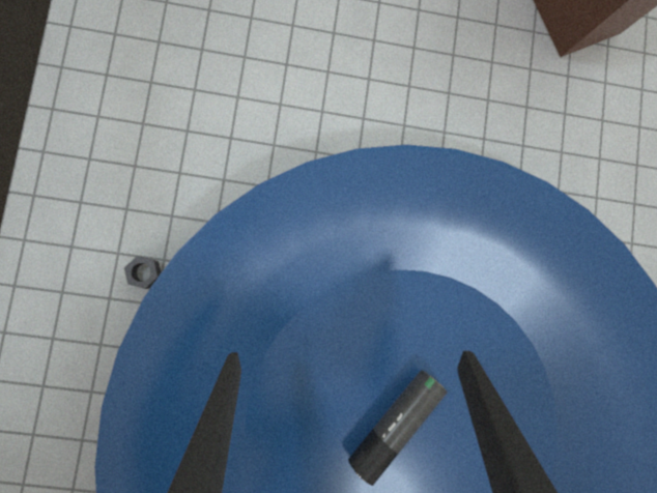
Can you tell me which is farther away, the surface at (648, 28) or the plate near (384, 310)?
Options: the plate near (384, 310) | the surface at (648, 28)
the surface at (648, 28)
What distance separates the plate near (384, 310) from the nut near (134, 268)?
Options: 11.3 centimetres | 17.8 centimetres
11.3 centimetres
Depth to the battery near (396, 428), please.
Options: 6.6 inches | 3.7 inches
6.6 inches
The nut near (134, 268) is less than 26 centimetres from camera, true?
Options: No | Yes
Yes
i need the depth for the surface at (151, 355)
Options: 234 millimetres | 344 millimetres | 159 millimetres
159 millimetres
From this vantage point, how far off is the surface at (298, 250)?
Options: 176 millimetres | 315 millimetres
176 millimetres
